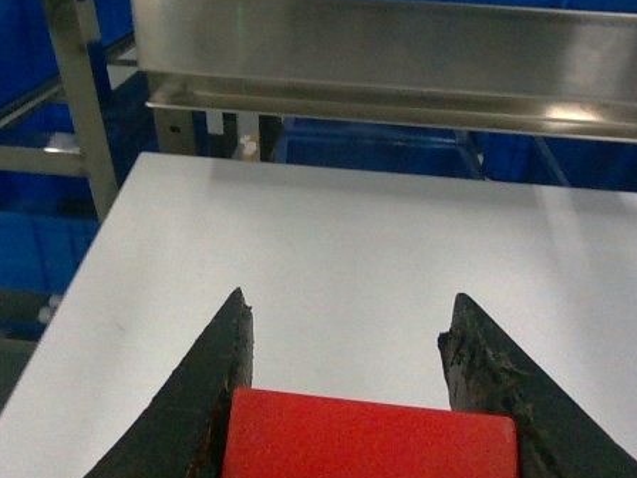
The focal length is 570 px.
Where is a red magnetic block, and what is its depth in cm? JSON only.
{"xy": [302, 453], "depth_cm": 6.5}
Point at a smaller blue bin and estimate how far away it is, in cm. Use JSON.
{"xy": [310, 141], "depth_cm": 106.8}
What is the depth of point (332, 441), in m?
0.066
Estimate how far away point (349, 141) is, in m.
1.073
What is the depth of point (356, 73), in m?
0.437
